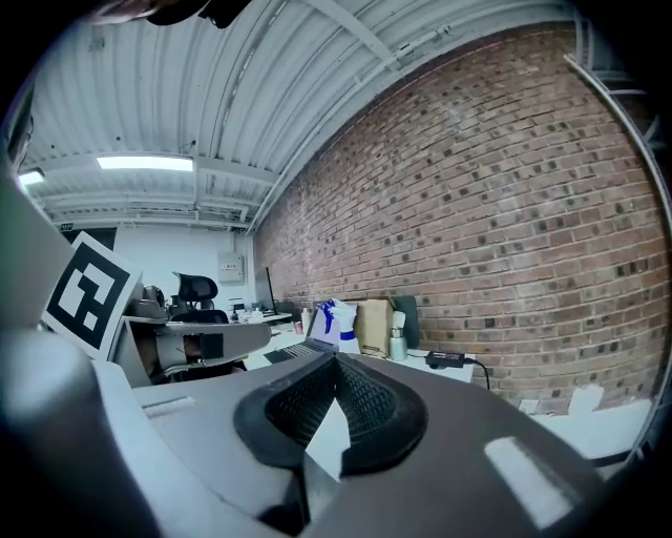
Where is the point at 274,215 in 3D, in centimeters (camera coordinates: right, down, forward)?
(-86.1, -72.6, 202.9)

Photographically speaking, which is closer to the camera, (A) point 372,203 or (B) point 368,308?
(B) point 368,308

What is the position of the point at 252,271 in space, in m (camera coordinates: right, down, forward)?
(-1.586, 0.049, 2.757)

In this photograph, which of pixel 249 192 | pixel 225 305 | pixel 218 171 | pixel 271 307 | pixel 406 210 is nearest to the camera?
pixel 406 210

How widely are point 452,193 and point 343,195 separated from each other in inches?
28.03

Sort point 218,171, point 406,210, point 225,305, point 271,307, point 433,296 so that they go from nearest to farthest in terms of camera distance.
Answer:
point 433,296 < point 406,210 < point 271,307 < point 218,171 < point 225,305

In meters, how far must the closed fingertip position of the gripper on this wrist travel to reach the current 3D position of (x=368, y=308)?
0.616

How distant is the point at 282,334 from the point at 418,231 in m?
1.130

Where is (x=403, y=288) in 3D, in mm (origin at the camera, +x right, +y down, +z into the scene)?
(337, 99, 772)

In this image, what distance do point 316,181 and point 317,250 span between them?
0.646m

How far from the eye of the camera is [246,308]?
2571 millimetres

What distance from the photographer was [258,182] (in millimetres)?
1757

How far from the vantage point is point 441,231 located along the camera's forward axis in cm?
64.0

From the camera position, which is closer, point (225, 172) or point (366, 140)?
point (366, 140)

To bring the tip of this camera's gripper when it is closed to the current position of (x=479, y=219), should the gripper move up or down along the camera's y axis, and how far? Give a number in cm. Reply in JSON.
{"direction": "up", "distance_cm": 26.2}

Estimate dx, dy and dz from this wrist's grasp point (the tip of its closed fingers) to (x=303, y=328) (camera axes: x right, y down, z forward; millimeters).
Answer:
(-227, 361, 950)

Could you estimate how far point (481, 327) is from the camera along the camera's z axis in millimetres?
500

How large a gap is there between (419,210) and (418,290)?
39.3 cm

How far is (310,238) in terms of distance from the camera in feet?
4.562

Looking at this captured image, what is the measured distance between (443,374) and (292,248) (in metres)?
1.580

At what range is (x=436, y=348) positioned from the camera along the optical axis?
62.7 centimetres

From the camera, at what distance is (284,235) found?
5.873 ft

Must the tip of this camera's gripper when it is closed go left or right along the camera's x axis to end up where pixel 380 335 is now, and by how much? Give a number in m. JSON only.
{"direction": "right", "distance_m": 0.184}

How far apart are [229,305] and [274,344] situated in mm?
2153

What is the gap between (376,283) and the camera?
35.19 inches

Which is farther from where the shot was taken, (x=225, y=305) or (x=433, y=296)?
(x=225, y=305)

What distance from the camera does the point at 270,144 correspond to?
1434 millimetres
